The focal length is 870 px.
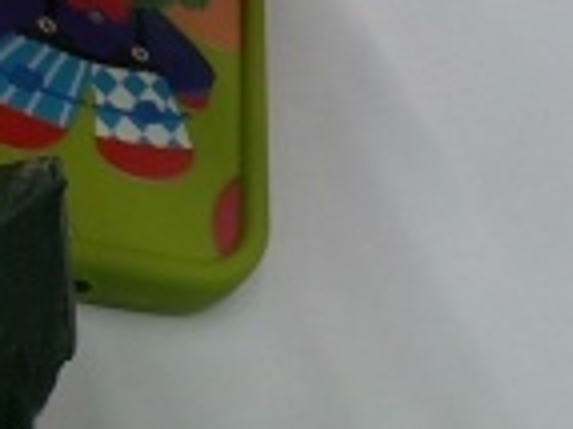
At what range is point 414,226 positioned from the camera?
21.2 cm

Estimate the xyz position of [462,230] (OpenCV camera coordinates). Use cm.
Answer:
(4.5, 0.4, 22.1)

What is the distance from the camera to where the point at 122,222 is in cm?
15.8

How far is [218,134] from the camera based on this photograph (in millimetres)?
177

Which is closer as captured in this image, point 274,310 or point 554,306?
point 274,310

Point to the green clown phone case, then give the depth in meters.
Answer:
(54, 42), 0.165 meters

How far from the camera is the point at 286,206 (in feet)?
0.635

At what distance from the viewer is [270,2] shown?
217 mm

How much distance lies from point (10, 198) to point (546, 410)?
0.164 m

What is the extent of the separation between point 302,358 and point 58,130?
65 mm

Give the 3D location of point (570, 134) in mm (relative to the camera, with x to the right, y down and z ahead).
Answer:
(90, -25, 266)

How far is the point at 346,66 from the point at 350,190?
0.037 meters

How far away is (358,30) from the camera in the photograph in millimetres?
231

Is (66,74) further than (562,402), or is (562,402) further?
(562,402)

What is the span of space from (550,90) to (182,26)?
137mm

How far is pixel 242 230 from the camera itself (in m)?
0.170

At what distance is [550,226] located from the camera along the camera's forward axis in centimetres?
24.0

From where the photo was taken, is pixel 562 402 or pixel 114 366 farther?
pixel 562 402
